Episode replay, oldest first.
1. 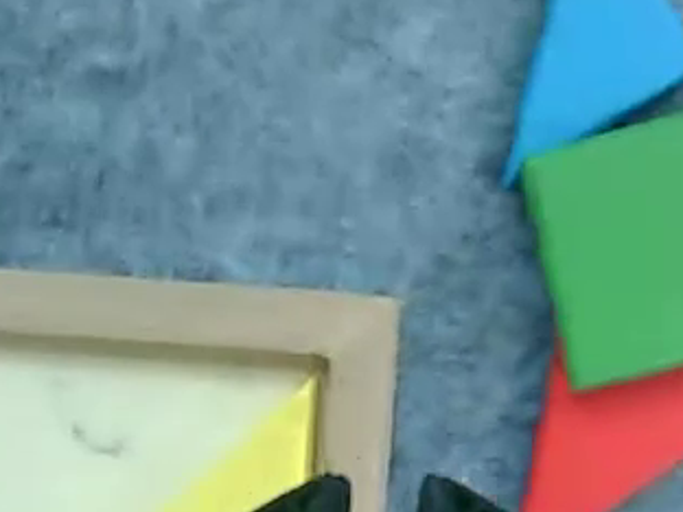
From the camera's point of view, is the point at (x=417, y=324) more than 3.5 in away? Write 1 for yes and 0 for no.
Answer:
1
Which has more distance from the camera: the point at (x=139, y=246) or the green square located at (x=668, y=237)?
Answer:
The point at (x=139, y=246)
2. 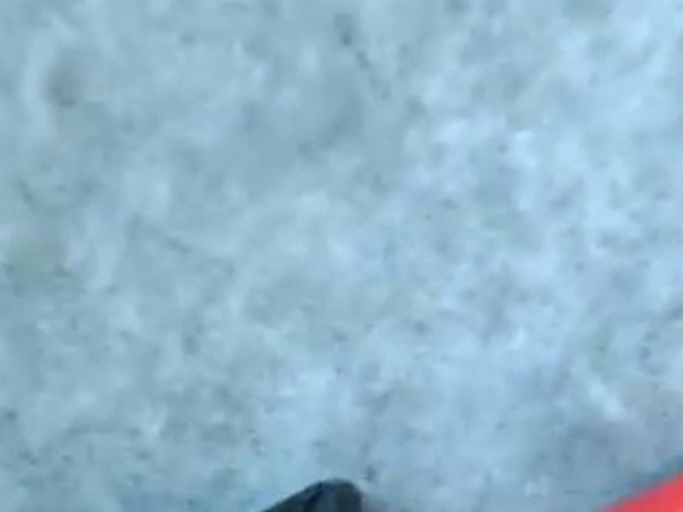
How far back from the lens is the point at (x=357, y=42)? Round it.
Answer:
Approx. 4 in
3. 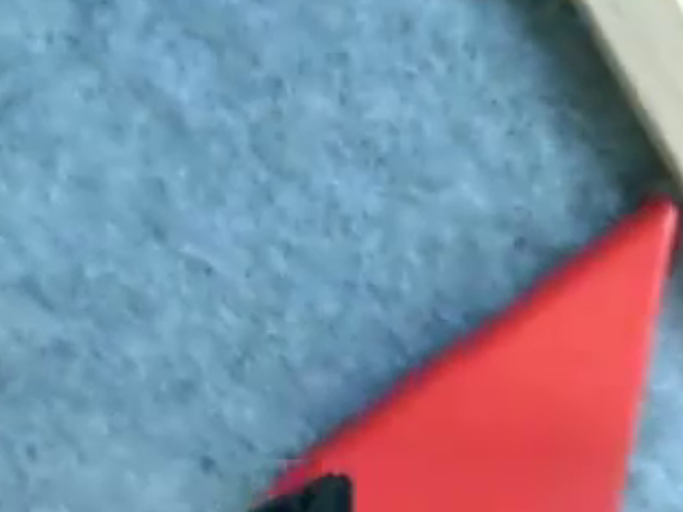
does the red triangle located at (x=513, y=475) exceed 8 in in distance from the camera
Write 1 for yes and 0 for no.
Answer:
0
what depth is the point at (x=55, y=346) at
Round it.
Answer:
Approx. 5 in
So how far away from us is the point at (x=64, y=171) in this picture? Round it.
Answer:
Approx. 5 in
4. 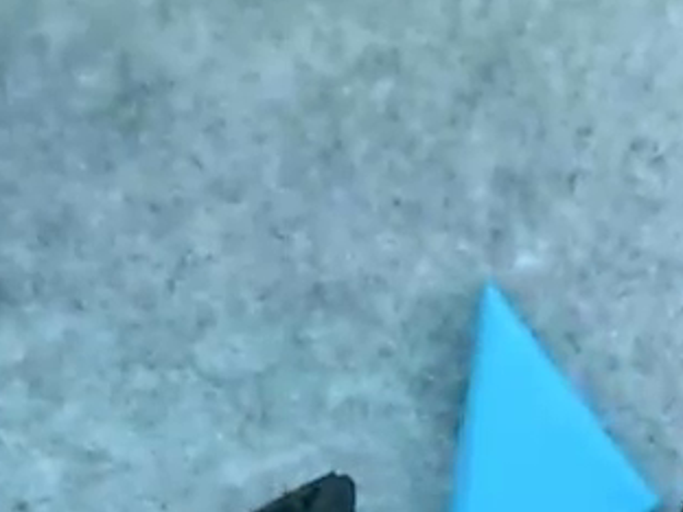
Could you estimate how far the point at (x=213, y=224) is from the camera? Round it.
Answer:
Approx. 5 in
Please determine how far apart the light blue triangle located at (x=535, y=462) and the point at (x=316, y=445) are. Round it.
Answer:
Approx. 1 in
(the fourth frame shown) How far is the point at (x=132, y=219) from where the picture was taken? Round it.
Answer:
Approx. 5 in
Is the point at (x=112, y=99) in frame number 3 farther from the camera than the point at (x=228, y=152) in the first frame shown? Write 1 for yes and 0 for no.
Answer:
0
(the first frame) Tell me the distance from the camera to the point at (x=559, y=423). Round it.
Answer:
Approx. 6 in
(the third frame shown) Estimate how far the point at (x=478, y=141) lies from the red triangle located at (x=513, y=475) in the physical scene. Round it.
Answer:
Approx. 2 in
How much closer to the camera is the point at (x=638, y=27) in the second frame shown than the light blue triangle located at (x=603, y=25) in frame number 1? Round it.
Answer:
2 in
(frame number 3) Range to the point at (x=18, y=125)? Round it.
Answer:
Approx. 5 in
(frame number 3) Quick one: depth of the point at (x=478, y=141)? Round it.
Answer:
Approx. 5 in
